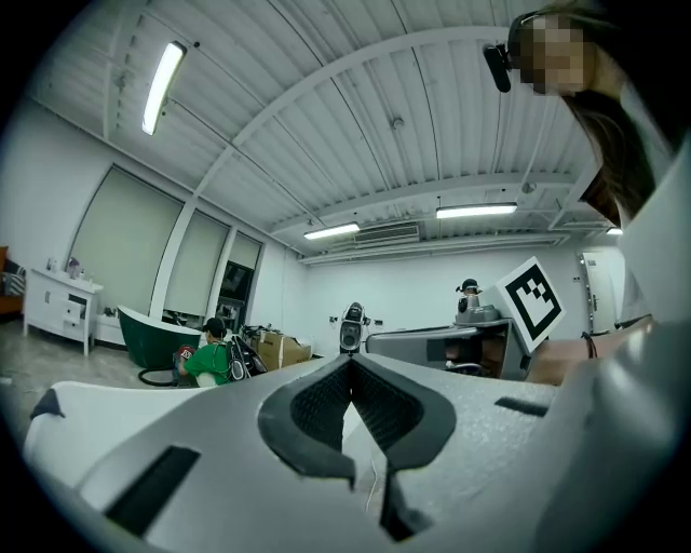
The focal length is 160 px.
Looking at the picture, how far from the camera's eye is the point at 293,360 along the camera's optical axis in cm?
262.3

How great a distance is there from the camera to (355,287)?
3.974m

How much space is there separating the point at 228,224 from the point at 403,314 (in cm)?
419.7

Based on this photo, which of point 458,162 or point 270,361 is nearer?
point 458,162

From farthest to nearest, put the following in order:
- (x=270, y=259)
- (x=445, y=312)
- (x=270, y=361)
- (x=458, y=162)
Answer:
(x=270, y=259) → (x=445, y=312) → (x=270, y=361) → (x=458, y=162)

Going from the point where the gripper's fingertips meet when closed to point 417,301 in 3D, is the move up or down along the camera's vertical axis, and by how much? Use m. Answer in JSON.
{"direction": "down", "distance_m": 0.540}

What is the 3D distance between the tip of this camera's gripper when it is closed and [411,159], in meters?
2.363

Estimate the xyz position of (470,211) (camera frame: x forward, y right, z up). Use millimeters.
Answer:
(1913, 1741, 895)

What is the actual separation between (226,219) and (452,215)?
4166 millimetres

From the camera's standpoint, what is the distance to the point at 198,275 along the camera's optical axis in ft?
8.057

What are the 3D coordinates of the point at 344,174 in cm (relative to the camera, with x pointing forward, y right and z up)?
(211.2, -4.0, 142.2)

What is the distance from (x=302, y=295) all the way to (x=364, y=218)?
278.3 centimetres

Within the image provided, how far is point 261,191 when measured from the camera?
8.142ft

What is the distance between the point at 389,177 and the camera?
208.2 centimetres

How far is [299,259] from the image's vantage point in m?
4.524

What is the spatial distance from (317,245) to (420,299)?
292.3 cm

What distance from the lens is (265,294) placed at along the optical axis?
3.565m

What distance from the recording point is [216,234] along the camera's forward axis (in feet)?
9.153

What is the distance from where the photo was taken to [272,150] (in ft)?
5.667

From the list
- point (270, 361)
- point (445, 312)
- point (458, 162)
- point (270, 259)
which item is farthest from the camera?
point (270, 259)

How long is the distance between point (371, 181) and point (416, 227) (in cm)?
118.0

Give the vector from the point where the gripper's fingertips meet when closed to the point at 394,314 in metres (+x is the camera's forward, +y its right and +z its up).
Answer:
(3.286, 1.007, -0.835)

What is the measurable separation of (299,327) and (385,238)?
128.72 inches

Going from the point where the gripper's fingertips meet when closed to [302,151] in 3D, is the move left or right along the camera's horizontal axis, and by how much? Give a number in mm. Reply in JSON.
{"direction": "left", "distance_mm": 584}

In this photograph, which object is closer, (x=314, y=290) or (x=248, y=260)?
(x=248, y=260)

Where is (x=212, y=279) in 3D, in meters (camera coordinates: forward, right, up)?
(2.708, -2.713, -0.106)
